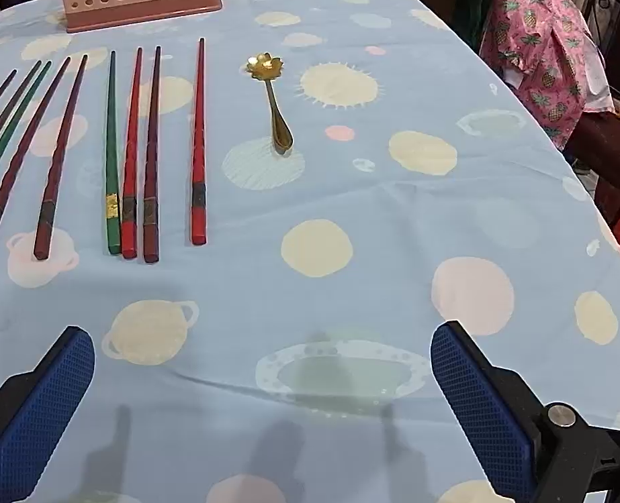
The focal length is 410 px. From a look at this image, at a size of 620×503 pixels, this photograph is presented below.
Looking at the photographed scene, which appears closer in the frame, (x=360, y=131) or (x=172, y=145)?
(x=172, y=145)

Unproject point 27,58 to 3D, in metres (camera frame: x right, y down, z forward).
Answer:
(-0.295, -0.201, 0.329)

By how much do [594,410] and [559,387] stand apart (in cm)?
2.6

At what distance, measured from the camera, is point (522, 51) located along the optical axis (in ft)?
2.658

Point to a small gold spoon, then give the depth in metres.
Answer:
[273, 98], 0.289 metres

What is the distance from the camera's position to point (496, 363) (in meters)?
0.177

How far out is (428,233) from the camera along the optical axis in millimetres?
221

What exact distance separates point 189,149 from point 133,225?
0.070 metres

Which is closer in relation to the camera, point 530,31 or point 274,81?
point 274,81

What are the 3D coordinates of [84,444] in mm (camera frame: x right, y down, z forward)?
(-88, 81, 138)

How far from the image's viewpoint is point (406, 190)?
239 millimetres

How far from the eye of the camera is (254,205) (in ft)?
0.737

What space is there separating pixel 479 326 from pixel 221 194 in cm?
15.4

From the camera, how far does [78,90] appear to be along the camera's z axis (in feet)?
0.939

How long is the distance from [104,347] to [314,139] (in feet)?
0.587

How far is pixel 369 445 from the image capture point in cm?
15.2

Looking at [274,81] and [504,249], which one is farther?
[274,81]

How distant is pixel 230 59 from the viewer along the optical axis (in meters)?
0.326
